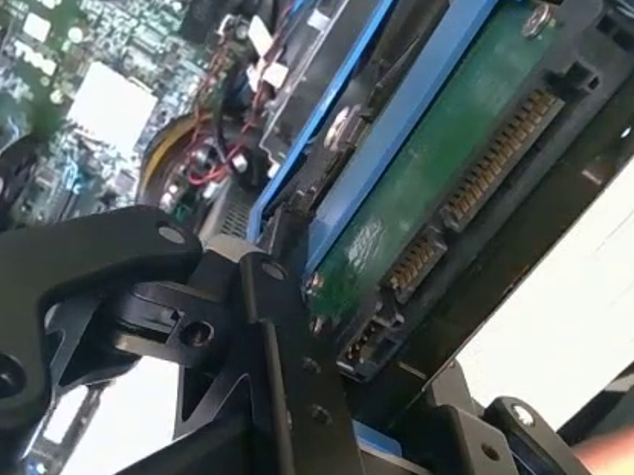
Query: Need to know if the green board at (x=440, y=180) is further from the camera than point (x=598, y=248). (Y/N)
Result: N
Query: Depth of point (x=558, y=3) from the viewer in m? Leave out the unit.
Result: 0.100
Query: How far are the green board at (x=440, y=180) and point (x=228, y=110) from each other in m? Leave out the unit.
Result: 0.268
